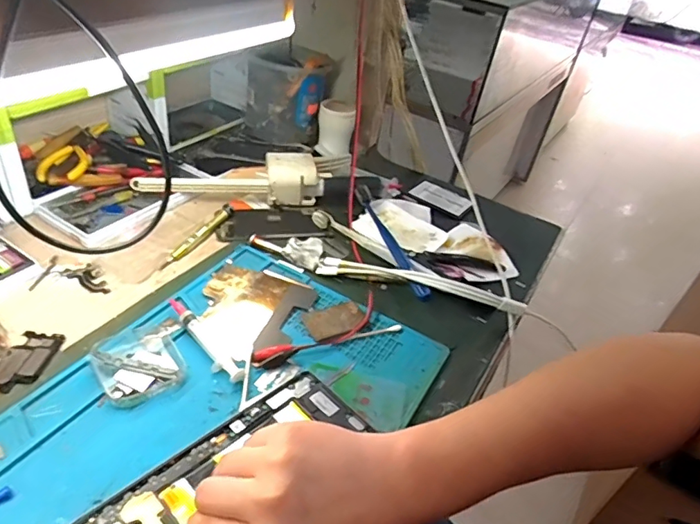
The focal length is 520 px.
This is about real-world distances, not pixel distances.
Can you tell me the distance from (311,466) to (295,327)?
22.0 cm

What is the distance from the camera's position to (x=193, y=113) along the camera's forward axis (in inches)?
32.77

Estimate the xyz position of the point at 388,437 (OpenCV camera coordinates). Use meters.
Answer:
(0.023, 0.105, 0.313)

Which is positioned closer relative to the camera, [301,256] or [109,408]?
[109,408]

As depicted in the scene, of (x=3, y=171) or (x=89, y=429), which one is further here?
(x=3, y=171)

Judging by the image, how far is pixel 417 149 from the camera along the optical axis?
75.6 centimetres

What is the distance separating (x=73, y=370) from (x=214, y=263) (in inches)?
7.19

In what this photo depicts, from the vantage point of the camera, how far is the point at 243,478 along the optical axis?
286mm

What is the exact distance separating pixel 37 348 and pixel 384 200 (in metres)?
0.428

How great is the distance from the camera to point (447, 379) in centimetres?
47.0

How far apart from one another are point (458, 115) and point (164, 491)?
121.2 centimetres

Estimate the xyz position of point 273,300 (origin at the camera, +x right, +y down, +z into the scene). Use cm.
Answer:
(-7.5, 3.8, 50.7)

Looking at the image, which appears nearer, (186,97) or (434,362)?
(434,362)

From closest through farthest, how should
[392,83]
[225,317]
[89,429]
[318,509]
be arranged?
[318,509] → [89,429] → [225,317] → [392,83]

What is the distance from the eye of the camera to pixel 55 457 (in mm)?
353

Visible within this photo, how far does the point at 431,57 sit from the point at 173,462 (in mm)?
1305

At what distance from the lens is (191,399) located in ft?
1.343

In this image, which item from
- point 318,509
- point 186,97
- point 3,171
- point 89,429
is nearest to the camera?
point 318,509

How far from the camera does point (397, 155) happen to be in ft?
2.596

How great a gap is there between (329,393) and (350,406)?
2.0 centimetres

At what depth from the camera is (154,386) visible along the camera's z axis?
407 millimetres

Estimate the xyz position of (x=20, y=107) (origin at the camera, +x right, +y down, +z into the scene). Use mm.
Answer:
(-327, -153, 499)

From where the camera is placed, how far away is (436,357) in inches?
19.12
